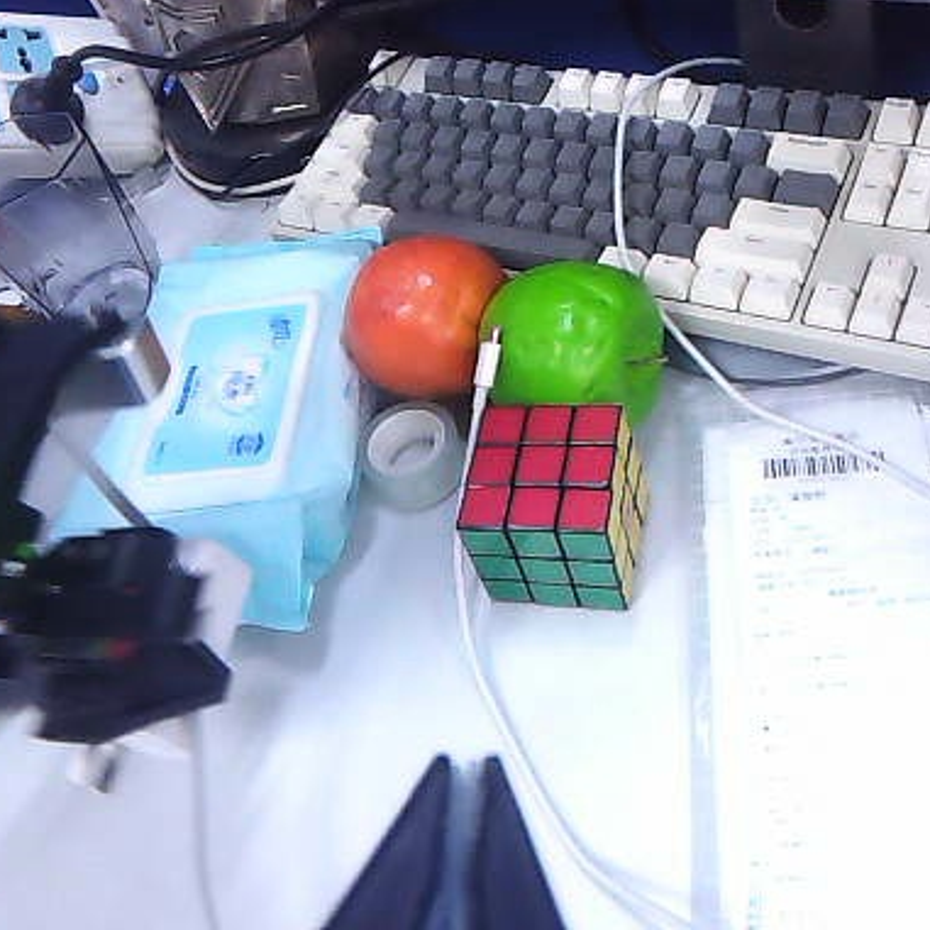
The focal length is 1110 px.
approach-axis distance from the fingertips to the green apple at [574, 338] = 0.32m.
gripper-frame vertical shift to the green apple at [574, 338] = Down by 0.15m.
